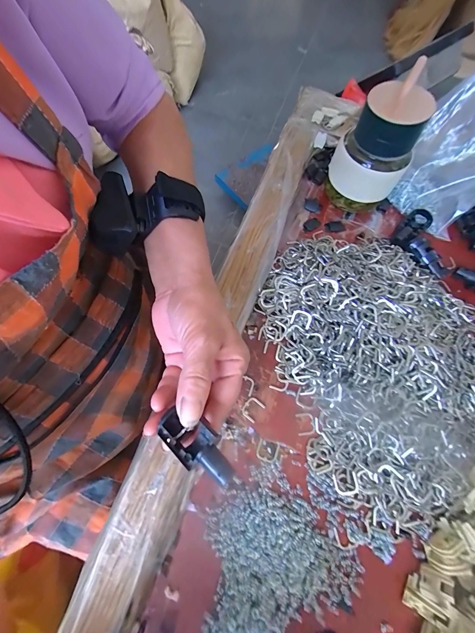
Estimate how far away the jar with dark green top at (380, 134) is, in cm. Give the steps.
Opposite edges: (426, 58), (335, 205)
True size ≈ 18.8 cm
Size in the image = √((426 − 335)² + (205 − 58)²) = 173 px
Focal length ≈ 280 px
Depth = focal length × true size / size in the image = 280 × 18.8 / 173 = 30.4 cm
